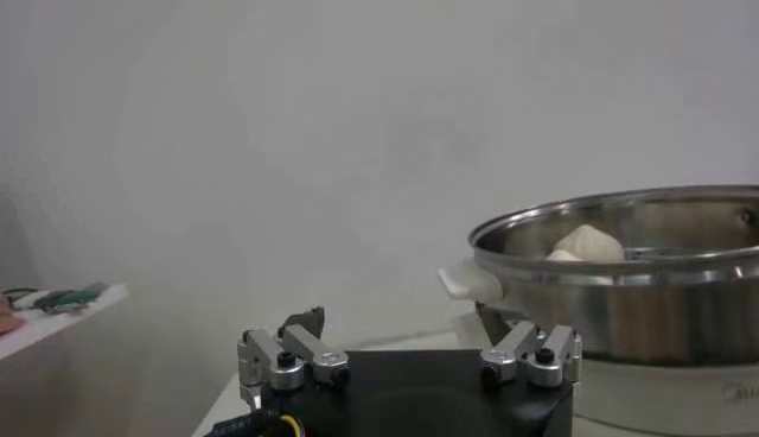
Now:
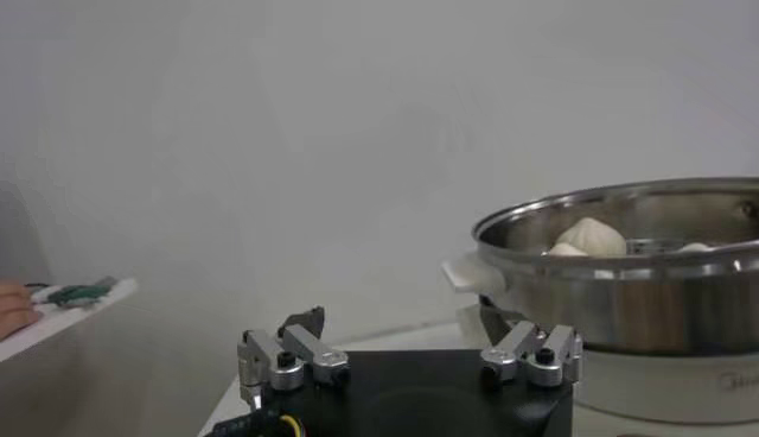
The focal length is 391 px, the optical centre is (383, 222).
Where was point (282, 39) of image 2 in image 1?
[280, 44]
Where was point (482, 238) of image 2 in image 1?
[478, 244]
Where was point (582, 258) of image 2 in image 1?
[581, 263]
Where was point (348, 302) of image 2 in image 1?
[342, 309]
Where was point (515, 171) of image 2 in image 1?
[512, 178]
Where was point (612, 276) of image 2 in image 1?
[611, 282]
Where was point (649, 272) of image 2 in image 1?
[649, 278]
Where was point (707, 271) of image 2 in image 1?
[708, 277]
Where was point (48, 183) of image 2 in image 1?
[39, 185]
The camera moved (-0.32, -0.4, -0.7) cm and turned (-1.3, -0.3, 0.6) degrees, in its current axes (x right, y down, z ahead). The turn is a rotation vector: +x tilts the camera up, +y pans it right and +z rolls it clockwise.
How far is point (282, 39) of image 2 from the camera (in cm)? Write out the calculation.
In image 1: (280, 44)
Lens distortion: small
Corrected for the turn = (280, 44) rotated by (1.3, 0.3, -0.6) degrees = (279, 35)
Disparity in y = 35 − 39 = -4 px, too small to triangulate
Depth by eye ≈ 63.2 cm
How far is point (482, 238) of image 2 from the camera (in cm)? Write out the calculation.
In image 1: (478, 244)
Lens distortion: small
Corrected for the turn = (478, 244) rotated by (1.3, 0.3, -0.6) degrees = (480, 234)
Disparity in y = 234 − 238 = -4 px, too small to triangulate
Depth by eye ≈ 42.7 cm
